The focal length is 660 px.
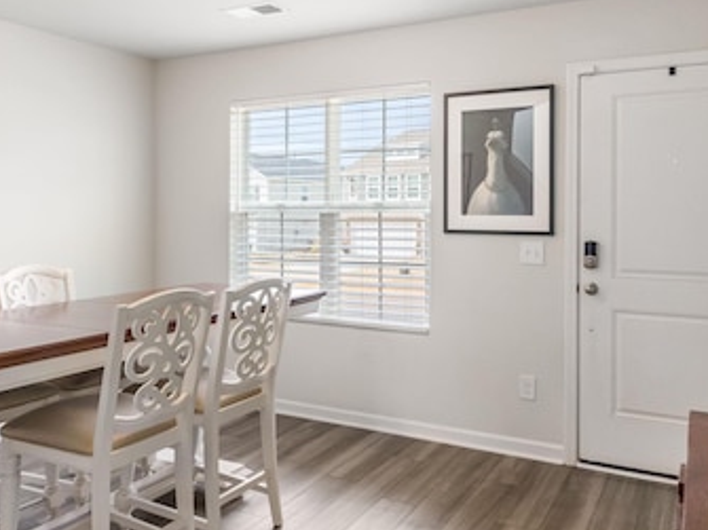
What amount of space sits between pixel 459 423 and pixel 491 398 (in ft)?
0.83

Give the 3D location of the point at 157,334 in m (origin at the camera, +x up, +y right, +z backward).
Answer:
(-0.22, -0.62, -2.11)

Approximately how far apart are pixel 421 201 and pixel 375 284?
23.6 inches

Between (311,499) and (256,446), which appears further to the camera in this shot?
(256,446)

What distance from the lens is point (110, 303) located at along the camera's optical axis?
312 cm

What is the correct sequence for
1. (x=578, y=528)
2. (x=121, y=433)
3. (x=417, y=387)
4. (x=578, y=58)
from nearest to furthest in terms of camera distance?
(x=121, y=433) < (x=578, y=528) < (x=578, y=58) < (x=417, y=387)

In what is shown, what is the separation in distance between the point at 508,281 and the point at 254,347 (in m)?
1.57

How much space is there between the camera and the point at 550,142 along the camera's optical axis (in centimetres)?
339

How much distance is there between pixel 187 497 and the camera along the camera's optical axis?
2.37 meters

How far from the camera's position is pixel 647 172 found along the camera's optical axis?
3.15 meters

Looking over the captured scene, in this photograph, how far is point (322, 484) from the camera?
324 centimetres

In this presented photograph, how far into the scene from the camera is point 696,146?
3.05 m

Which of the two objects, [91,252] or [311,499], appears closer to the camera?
[311,499]

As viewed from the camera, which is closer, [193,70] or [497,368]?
[497,368]

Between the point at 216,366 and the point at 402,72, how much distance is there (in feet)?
7.16

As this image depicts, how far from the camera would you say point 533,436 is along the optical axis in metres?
3.55

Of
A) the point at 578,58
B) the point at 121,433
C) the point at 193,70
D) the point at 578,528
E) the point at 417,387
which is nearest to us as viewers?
the point at 121,433

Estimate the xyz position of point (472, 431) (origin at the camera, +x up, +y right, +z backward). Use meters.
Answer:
(-0.92, 0.66, -3.73)

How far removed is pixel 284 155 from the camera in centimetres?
437

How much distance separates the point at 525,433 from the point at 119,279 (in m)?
2.88

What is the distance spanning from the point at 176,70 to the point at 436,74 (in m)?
2.03

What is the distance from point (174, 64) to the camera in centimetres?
469

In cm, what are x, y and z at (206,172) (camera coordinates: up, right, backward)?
(66, -104, -461)
